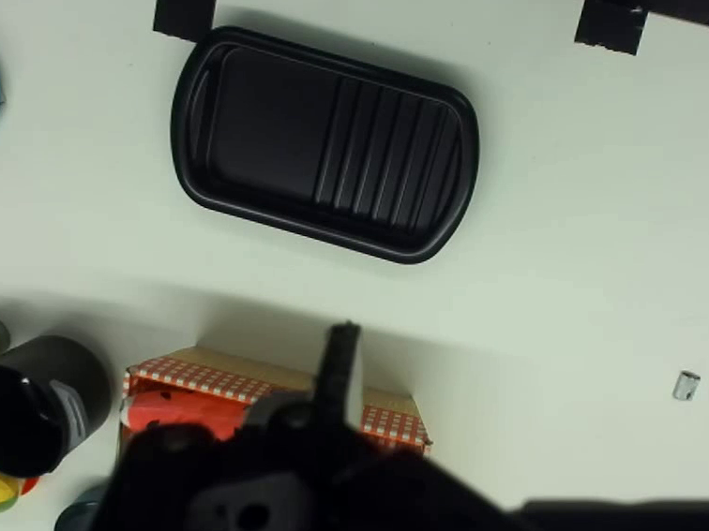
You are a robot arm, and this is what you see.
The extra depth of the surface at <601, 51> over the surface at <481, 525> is 0.451 m.
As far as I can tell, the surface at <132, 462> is 0.106 m from the camera.
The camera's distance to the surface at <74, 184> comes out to 0.648 m.
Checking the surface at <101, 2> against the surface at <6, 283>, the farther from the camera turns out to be the surface at <6, 283>.
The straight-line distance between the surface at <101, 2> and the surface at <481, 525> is 0.613 m.
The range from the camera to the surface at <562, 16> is 0.532 m.
